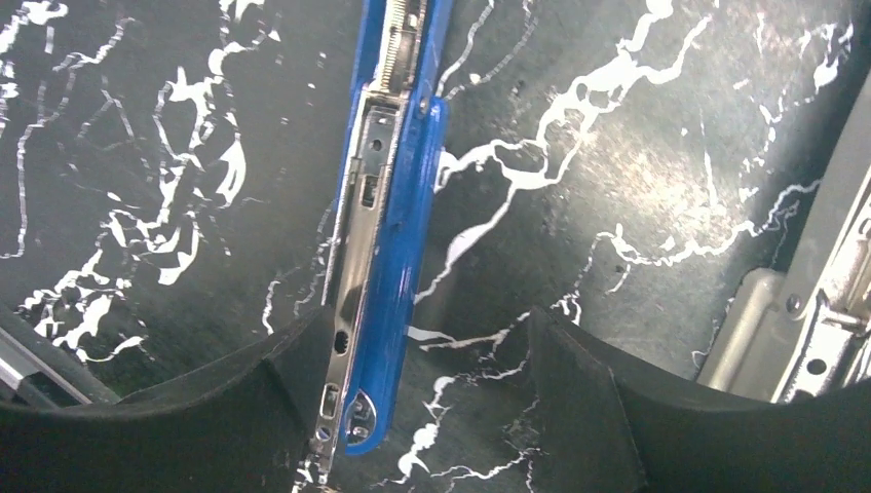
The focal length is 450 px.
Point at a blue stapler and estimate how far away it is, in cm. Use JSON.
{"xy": [398, 122], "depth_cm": 15.3}
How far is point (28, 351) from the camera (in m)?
0.241
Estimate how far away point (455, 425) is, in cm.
18.7
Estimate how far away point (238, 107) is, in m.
0.185
